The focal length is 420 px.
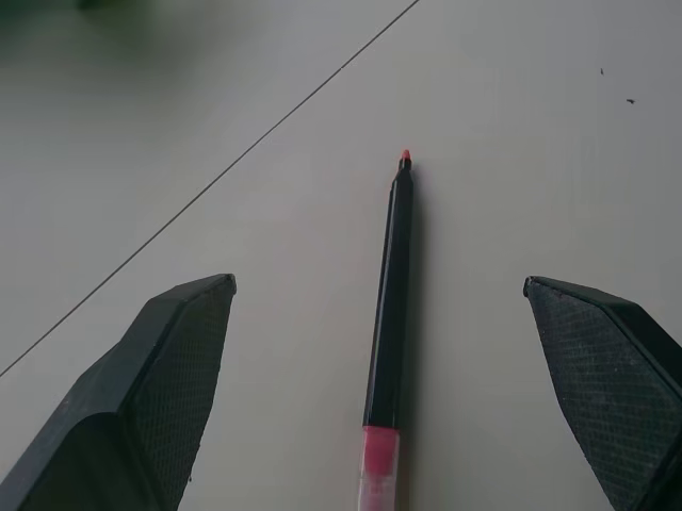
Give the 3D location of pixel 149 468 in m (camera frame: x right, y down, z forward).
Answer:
(-0.029, 0.033, 0.064)

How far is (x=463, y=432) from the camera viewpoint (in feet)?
0.404

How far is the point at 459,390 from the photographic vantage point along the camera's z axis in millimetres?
129

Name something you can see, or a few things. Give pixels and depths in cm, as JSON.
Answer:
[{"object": "marker", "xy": [388, 319], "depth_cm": 13.6}]

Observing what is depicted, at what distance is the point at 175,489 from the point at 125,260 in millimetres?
118

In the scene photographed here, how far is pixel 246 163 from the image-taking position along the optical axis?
18.5 centimetres

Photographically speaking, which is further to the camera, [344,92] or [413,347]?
[344,92]

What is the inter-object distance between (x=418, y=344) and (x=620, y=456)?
0.238ft

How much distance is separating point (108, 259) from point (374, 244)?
105mm

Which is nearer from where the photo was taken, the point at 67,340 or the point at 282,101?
the point at 67,340

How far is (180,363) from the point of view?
0.230 feet

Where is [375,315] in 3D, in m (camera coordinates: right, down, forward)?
(0.012, 0.020, 0.144)

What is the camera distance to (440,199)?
6.41 inches

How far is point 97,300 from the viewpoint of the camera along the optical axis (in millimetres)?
157

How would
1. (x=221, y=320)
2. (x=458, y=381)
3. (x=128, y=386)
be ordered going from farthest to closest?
(x=458, y=381) → (x=221, y=320) → (x=128, y=386)

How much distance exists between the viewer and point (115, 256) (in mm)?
166

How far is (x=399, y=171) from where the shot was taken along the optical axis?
16.8 cm

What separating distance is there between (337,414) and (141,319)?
7.6 centimetres
